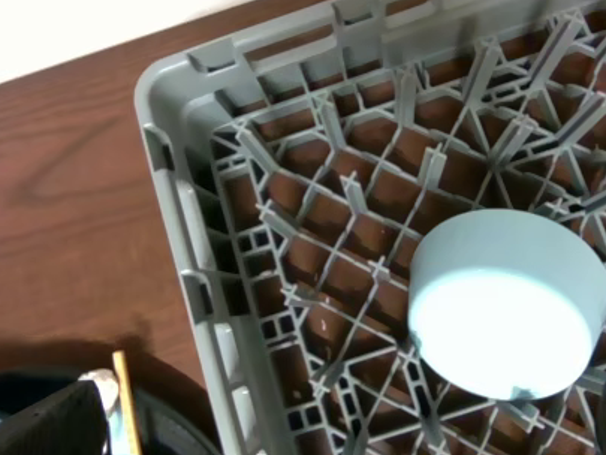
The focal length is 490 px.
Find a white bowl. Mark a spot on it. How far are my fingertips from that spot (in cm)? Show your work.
Where the fingertips would meet: at (349, 420), depth ≈ 9.5 cm
White bowl: at (509, 295), depth ≈ 24.7 cm
Ahead = object depth - fingertip depth = 24.7 - 9.5 = 15.2 cm
Right of the fingertips ≈ 8.1 cm
Down from the fingertips ≈ -0.8 cm
Distance = √(ahead² + right² + down²) = √(15.2² + 8.1² + (-0.8)²) = 17.2 cm
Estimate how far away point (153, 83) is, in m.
0.299
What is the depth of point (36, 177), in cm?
40.7
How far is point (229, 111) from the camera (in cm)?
36.8
